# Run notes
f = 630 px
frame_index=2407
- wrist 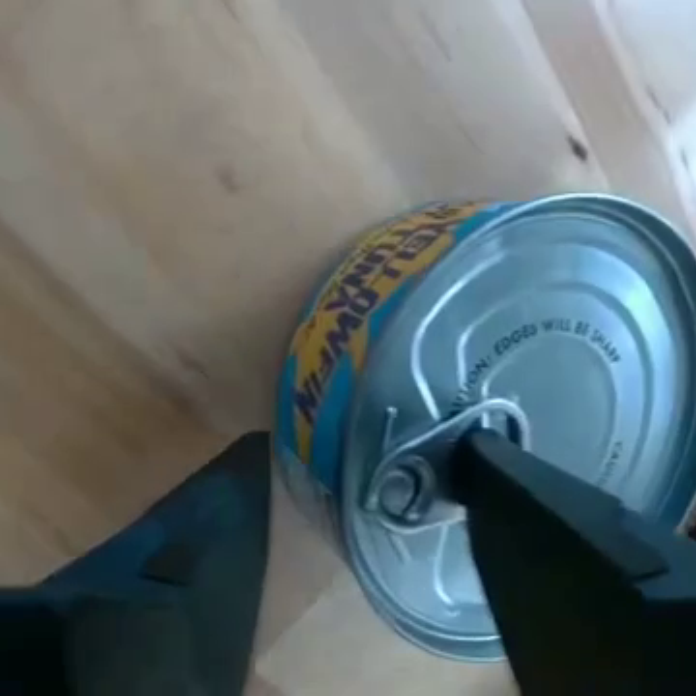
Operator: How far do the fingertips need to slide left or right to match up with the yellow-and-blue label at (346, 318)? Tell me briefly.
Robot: Approximately 0.006 metres left.
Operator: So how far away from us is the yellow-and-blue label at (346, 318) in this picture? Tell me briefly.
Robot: 0.098 metres.
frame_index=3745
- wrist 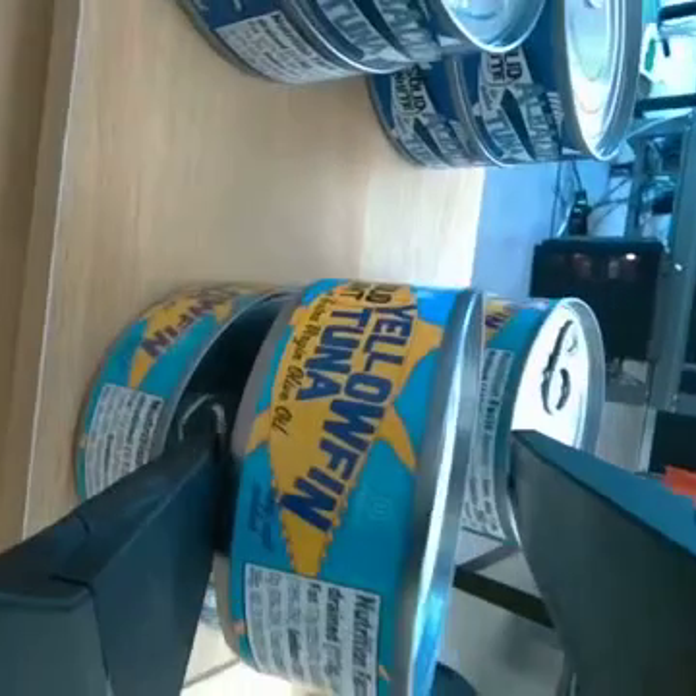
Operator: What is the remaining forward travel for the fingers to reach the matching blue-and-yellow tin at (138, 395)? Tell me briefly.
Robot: Close to 0.026 metres.
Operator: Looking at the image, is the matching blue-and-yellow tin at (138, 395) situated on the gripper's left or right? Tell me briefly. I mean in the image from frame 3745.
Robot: Confirmed: left.
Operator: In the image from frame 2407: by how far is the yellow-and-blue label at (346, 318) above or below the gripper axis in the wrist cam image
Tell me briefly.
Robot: Offset is 0.026 metres up.
